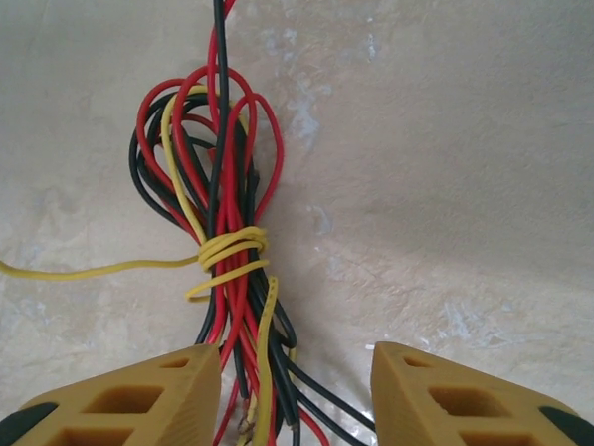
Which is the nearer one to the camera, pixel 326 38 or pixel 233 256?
pixel 233 256

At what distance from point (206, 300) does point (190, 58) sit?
4.71 inches

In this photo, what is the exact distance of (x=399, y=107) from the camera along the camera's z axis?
166 millimetres

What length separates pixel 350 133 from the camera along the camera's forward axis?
0.172 m

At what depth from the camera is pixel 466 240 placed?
0.159 meters

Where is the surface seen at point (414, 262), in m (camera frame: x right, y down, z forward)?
(0.049, 0.016, 0.165)

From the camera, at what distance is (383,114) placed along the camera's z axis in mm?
168

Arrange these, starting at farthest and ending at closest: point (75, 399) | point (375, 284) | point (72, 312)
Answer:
point (72, 312) → point (375, 284) → point (75, 399)

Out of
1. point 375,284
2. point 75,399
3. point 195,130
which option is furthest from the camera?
point 195,130

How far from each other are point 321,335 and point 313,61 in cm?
12.4

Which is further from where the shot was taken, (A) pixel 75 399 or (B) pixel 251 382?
(B) pixel 251 382

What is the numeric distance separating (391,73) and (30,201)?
20.8 centimetres

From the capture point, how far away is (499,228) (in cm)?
15.6

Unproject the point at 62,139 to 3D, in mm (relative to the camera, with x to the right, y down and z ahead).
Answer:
(-131, -46, 215)

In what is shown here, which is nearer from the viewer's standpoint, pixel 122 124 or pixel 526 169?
pixel 526 169

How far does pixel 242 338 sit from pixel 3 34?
230 mm

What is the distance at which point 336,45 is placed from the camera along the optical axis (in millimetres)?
173

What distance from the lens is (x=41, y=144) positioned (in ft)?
0.719

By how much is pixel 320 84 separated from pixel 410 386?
139 millimetres

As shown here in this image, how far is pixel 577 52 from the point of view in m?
0.148

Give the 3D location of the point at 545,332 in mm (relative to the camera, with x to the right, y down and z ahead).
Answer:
(97, 42, 152)

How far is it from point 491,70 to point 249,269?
12.4cm

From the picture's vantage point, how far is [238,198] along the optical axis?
156 mm
